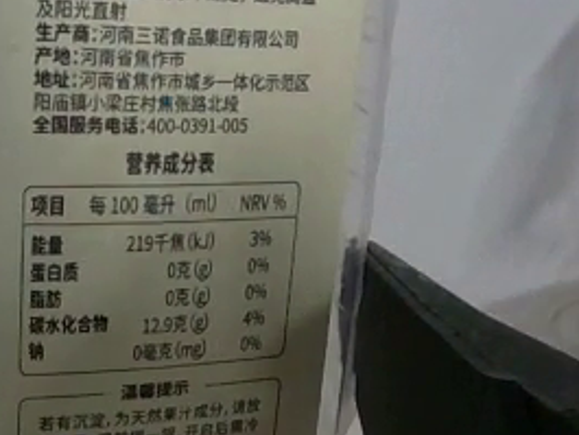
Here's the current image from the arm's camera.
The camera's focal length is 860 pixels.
**Question:** i need the depth for the big white printed label located at column 151, row 71
In centimetres, please. Just the number.
**Answer:** 10.6

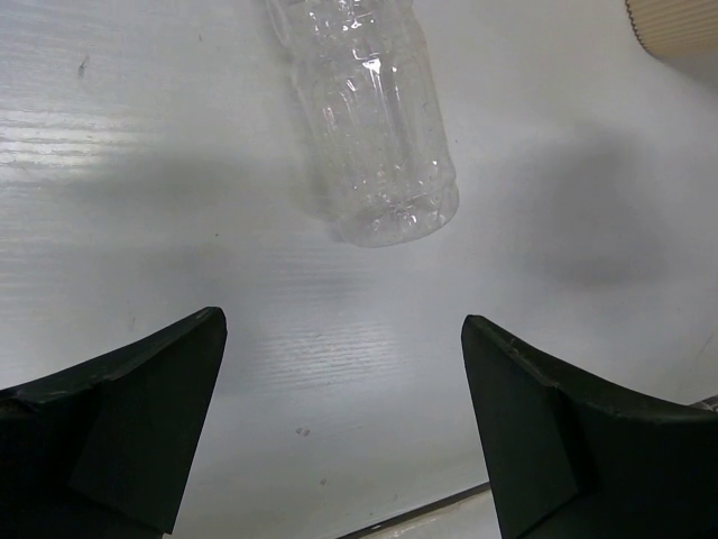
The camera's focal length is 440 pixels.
**Question:** i need the depth for the point at column 205, row 165
In centimetres, please. Just the number.
**Answer:** 20.7

